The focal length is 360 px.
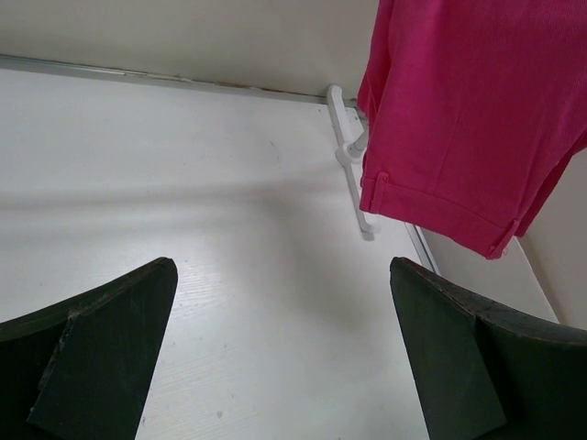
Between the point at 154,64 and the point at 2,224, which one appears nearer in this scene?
the point at 2,224

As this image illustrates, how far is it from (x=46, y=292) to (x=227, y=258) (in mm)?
230

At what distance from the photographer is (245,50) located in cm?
65.9

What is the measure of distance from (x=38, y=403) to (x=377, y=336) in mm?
593

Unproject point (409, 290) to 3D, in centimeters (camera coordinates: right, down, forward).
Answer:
(4.0, 2.3, 12.6)

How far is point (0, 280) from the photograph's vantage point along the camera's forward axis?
405 millimetres

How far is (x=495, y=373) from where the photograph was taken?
0.239ft

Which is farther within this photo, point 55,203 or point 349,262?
point 349,262

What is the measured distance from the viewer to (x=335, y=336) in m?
0.572

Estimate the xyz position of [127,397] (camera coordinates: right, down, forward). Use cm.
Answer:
(-5.1, 5.2, 10.7)

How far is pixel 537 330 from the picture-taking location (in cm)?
7.3

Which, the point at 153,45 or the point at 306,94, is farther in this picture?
the point at 306,94

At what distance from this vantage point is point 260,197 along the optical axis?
62.3 centimetres

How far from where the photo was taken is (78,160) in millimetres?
504

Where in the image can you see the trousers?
[468,120]

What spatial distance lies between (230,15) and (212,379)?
558 mm

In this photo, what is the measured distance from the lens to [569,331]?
0.073 m

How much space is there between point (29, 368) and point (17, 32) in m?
0.631
